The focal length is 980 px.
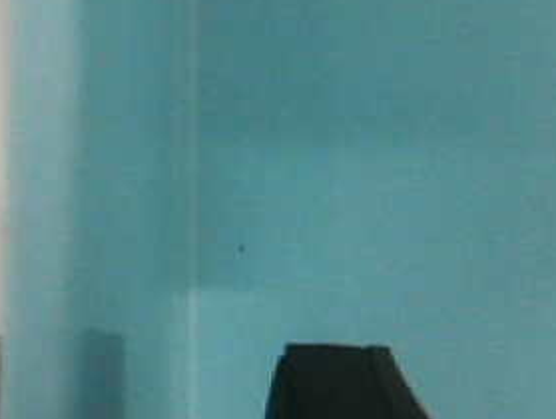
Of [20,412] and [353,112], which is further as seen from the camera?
[353,112]

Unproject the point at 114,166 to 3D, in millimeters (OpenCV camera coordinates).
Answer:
(-28, -7, 168)

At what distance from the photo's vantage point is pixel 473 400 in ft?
0.605

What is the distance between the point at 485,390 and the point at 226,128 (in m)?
0.067

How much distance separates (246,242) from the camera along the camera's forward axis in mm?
183

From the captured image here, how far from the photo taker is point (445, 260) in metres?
0.183

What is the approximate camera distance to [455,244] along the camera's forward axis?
0.600ft

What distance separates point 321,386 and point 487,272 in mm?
84

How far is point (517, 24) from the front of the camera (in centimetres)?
18.2

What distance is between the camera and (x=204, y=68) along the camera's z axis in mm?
180

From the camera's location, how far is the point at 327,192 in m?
0.183

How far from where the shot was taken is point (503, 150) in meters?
0.182

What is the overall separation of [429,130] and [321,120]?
0.019 metres

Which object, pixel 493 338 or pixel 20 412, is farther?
pixel 493 338

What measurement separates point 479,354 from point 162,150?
0.068 meters

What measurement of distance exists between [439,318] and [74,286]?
6.7cm

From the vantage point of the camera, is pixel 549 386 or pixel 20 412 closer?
pixel 20 412

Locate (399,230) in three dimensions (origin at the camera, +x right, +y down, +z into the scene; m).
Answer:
(0.022, 0.004, 0.183)

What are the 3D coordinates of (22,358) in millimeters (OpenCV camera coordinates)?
(-32, 19, 121)

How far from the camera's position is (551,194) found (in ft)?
0.597
